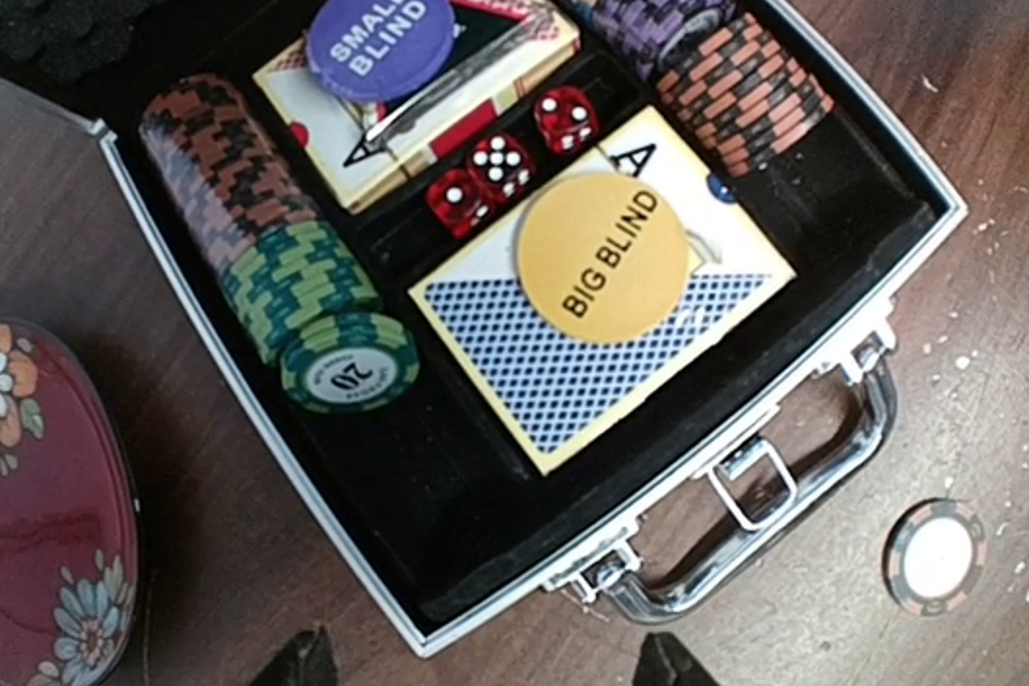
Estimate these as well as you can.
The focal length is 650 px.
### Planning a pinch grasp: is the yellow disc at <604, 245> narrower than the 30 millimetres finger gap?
no

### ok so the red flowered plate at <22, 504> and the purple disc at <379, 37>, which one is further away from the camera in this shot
the red flowered plate

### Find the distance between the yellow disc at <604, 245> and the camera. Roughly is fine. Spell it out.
one hundred seventy-two millimetres

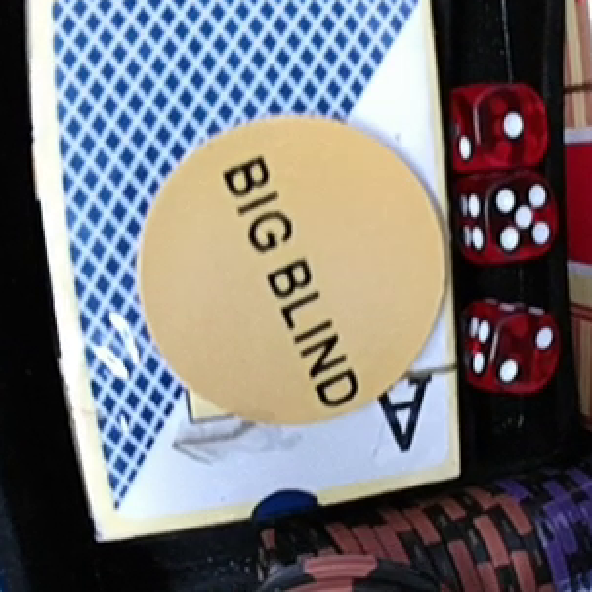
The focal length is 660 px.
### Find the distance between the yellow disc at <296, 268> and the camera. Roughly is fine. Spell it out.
ninety-seven millimetres

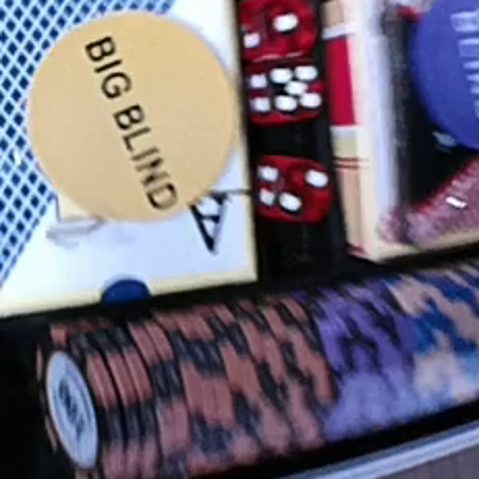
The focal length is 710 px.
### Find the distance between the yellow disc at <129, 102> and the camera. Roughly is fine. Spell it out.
one hundred fifty-one millimetres

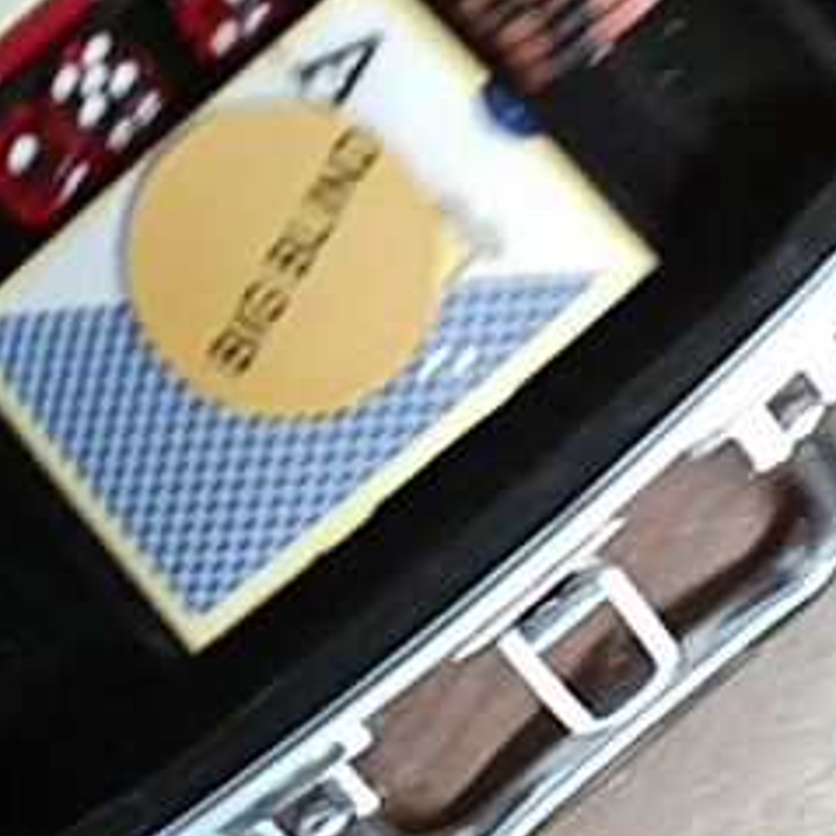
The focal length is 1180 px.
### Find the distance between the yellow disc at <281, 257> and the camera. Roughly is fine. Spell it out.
one hundred seventy-two millimetres

